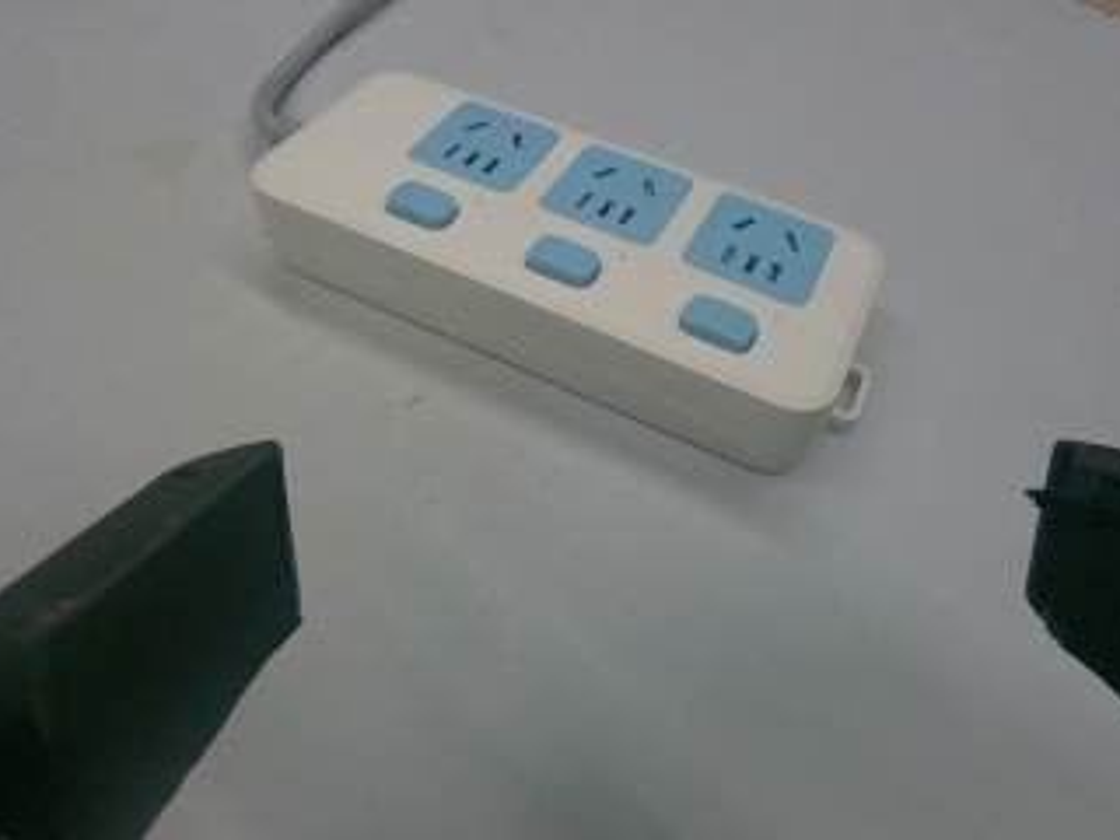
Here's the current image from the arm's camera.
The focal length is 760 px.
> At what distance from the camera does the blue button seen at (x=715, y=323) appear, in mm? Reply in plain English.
In camera coordinates, the blue button seen at (x=715, y=323) has a depth of 181 millimetres.
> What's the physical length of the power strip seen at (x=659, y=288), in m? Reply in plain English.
Based on the photo, the length of the power strip seen at (x=659, y=288) is estimated at 0.177 metres.
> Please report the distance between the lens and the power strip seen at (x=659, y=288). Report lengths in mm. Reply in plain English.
In this image, the depth of the power strip seen at (x=659, y=288) is roughly 190 millimetres.
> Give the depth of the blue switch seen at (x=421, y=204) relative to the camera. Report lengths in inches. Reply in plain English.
The depth of the blue switch seen at (x=421, y=204) is 7.8 inches.
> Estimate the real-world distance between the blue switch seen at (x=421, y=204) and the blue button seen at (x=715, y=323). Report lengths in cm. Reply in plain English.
The direct distance between the blue switch seen at (x=421, y=204) and the blue button seen at (x=715, y=323) works out to 8.3 centimetres.
